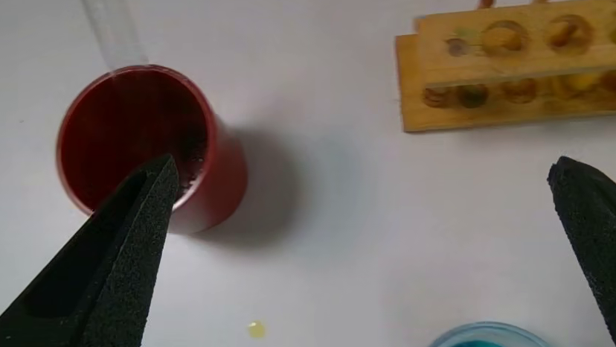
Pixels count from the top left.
- Please report the distance between the lens and the dark red cup @ x=151, y=138. Answer in a sentence.
- The dark red cup @ x=151, y=138 sits about 0.309 m away.
- need distance point x=321, y=192 to point x=556, y=121
Answer in a sentence.
- It comes to 0.160 m.
- depth of point x=556, y=121
Answer in a sentence.
- Its depth is about 0.306 m.
